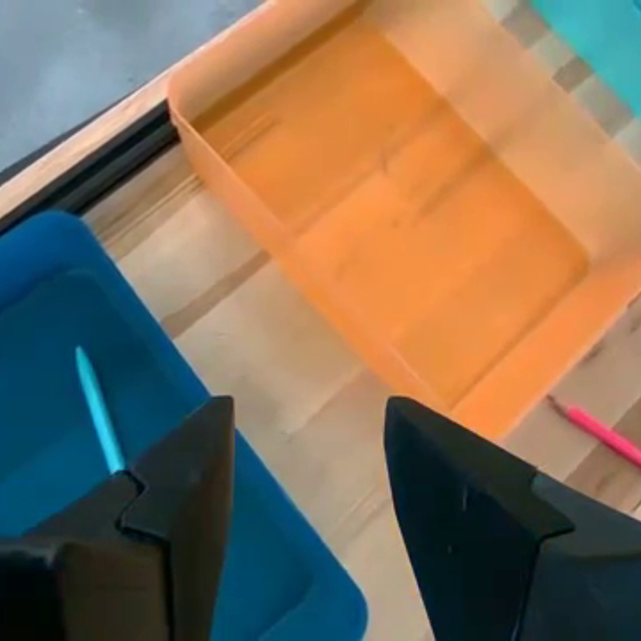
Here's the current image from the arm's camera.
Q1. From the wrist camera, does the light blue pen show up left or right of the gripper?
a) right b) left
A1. b

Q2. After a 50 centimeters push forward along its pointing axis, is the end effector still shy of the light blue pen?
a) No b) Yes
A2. a

